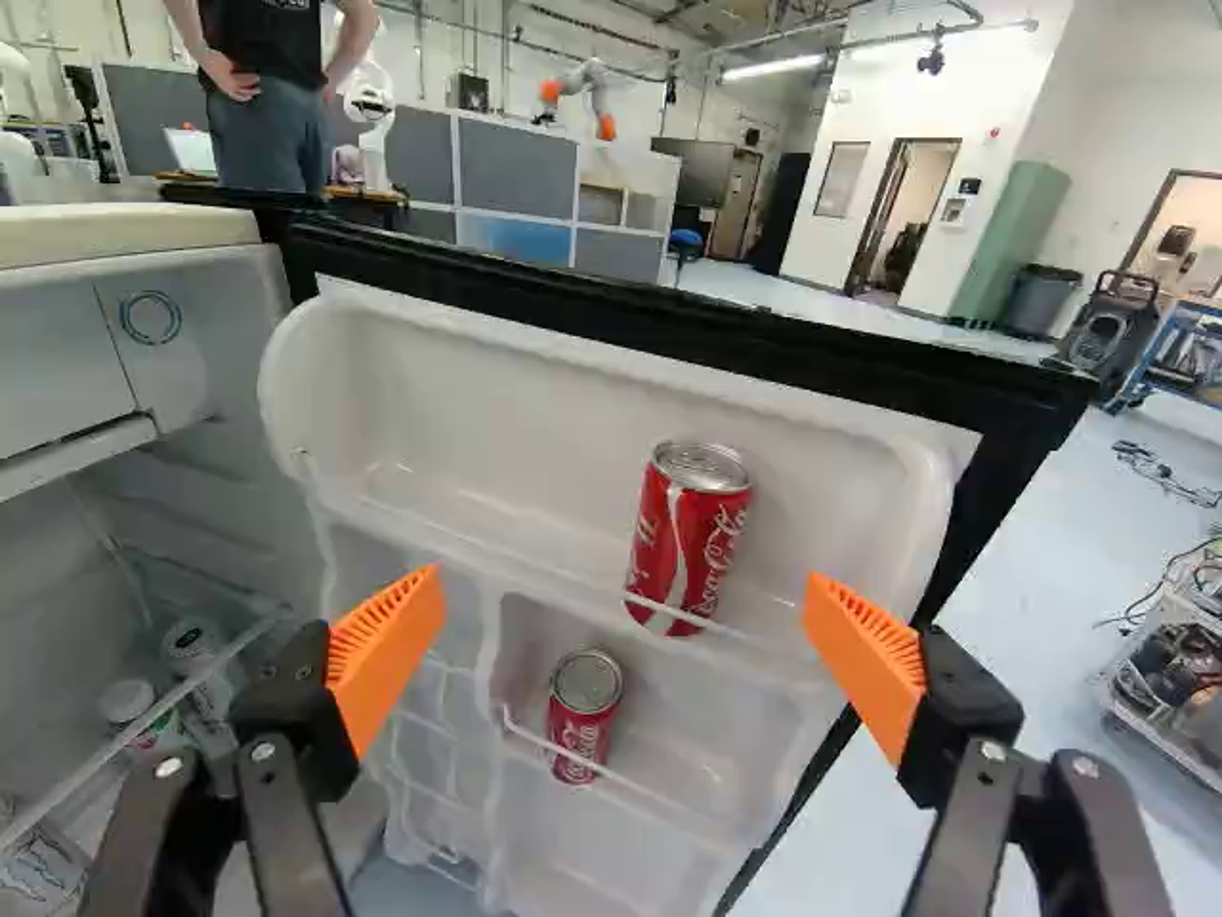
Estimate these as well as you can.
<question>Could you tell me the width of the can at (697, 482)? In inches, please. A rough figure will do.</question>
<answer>I'd say 2 in.</answer>
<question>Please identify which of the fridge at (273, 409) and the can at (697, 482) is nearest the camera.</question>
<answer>Should be the can.</answer>
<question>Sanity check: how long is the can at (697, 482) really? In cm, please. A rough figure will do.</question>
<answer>I'd say 9 cm.</answer>
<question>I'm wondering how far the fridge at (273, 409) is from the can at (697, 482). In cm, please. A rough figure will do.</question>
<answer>Roughly 26 cm in a straight line.</answer>
